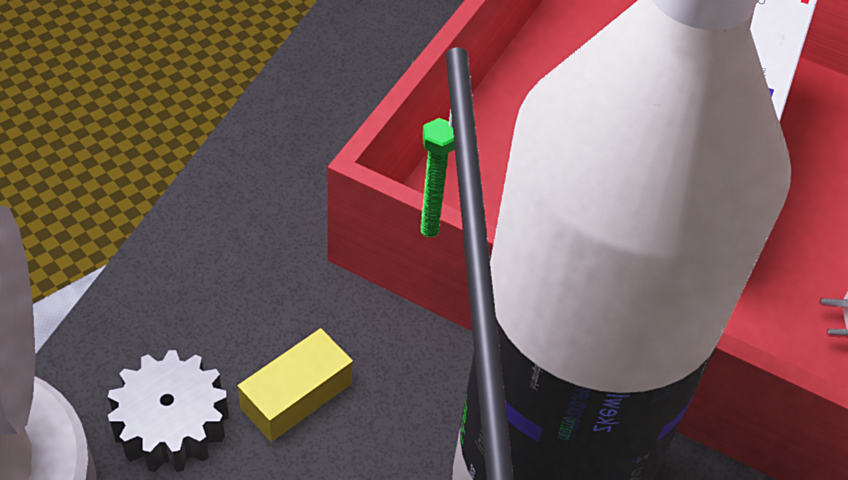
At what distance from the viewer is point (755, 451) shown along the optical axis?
1.841 feet

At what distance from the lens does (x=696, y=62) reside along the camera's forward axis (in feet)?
1.071

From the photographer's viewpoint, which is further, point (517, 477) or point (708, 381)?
point (708, 381)

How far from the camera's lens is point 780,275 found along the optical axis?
2.105 ft

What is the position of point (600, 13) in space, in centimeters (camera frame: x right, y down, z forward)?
(11.3, -14.6, 76.4)

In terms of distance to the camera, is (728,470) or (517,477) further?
(728,470)

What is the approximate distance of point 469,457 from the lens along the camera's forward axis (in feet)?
1.668

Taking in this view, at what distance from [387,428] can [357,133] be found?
145mm

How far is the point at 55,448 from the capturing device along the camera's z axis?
0.515 meters

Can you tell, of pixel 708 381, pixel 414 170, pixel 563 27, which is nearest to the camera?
pixel 708 381

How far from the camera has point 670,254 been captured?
350mm

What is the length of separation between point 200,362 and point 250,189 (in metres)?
0.128

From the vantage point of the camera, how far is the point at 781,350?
0.611 metres

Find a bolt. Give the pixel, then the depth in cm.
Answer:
[436,173], 29.1 cm

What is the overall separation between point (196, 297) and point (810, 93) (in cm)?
39.3

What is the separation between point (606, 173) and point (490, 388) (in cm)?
12.7

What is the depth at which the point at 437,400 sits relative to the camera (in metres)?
0.583

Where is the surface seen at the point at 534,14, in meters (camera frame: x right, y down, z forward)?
(0.071, -0.144, 0.759)
